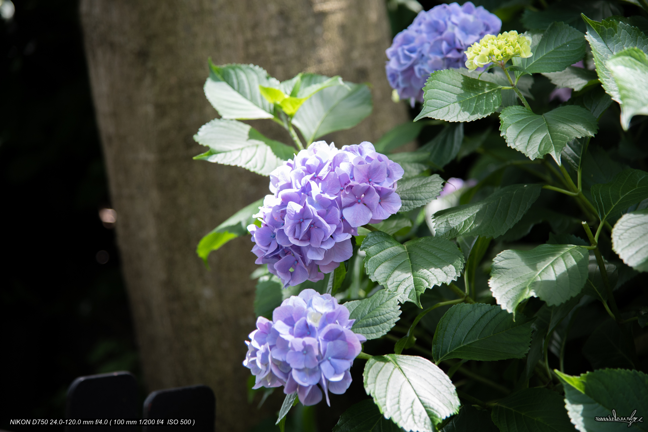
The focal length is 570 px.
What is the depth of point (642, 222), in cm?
49.0
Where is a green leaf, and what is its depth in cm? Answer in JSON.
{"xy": [486, 213], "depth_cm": 59.5}
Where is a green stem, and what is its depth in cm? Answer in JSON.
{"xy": [603, 272], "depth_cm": 55.7}
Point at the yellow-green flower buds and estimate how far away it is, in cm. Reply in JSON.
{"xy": [497, 49], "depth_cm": 57.6}
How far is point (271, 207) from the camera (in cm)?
53.2
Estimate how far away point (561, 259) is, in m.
0.523
